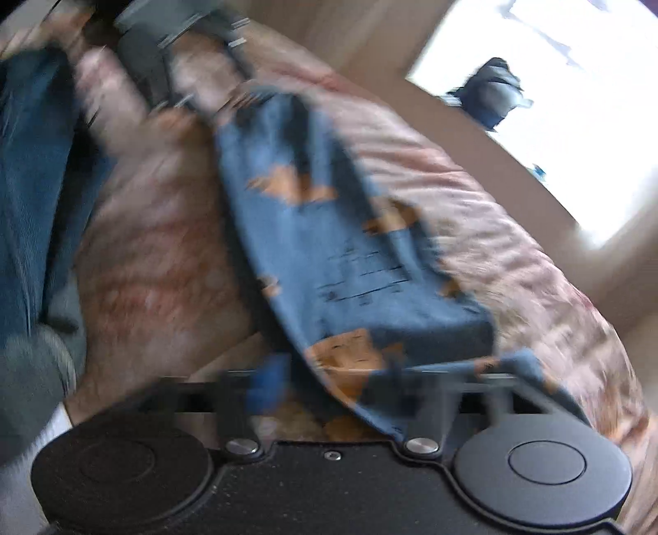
the camera and the surface at [421, 30] less than 200 centimeters apart? Answer: Yes
Estimate the camera's range to the surface at [395, 49]. Use centimeters. Answer: 136.6 centimeters
What's the range from the camera to the surface at [471, 203]? Use centimeters. Answer: 41.4 centimeters
what is distance of the surface at [517, 388] to the camera
Use centimeters. Answer: 7.7 centimeters
In the actual world, the surface at [215, 230] is how far from the surface at [471, 203]? Use centimeters. Answer: 36.8 centimeters
Estimate the camera's range to the surface at [439, 418]. Use centimeters. Answer: 6.6 centimeters
